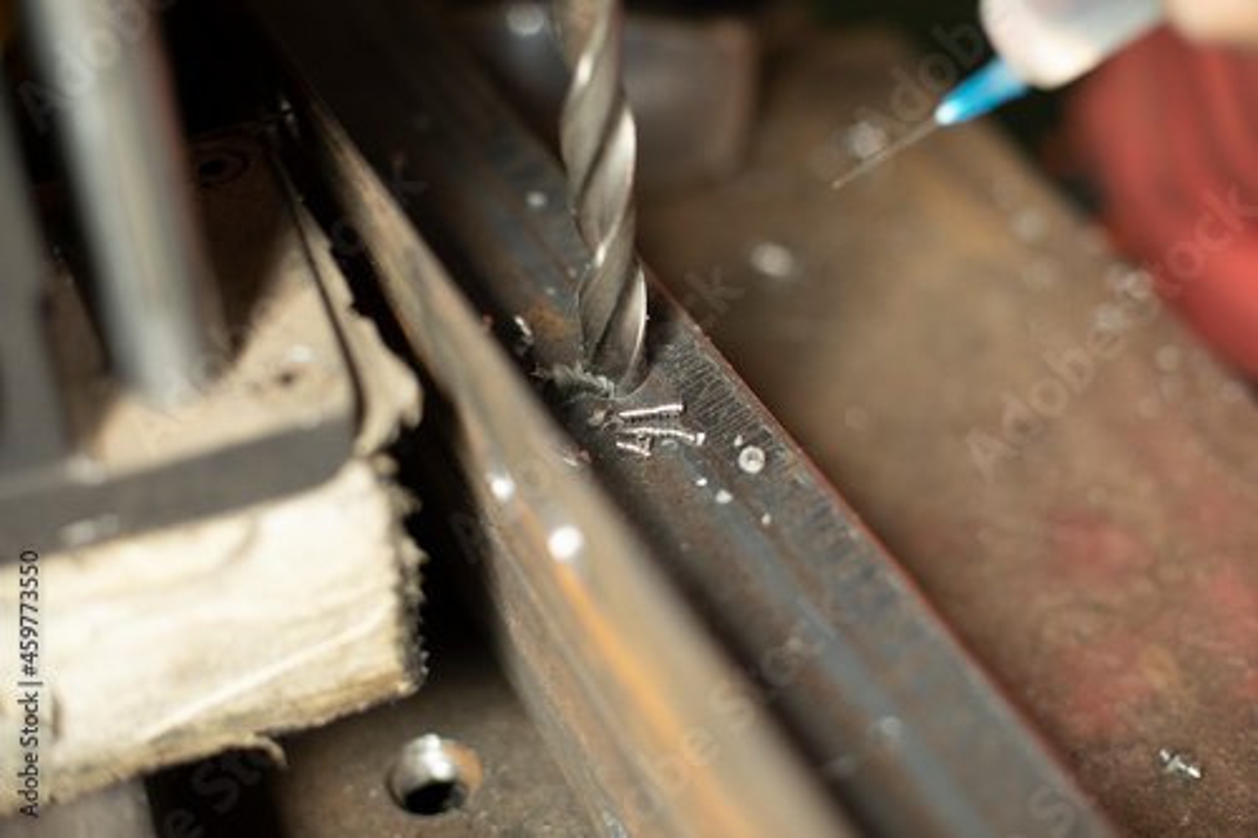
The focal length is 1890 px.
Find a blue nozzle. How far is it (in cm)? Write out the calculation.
Position in the image: (979, 94)
Endpoints: (937, 119), (1015, 74)
Size in pixels = √((1015 - 937)² + (119 - 74)²) = 90 px
Actual size ≈ 1.6 cm
Distance = focal length × actual size / size in pixels = 1890 × 1.6 / 90 = 33.6 cm
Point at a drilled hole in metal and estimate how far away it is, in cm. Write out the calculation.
Position in the image: (434, 776)
Endpoints: (391, 786), (479, 766)
Size in pixels = √((479 - 391)² + (786 - 766)²) = 90 px
Actual size ≈ 1.4 cm
Distance = focal length × actual size / size in pixels = 1890 × 1.4 / 90 = 29.4 cm
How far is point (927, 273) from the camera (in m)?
0.39
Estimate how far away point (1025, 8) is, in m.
0.33
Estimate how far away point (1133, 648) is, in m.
0.31
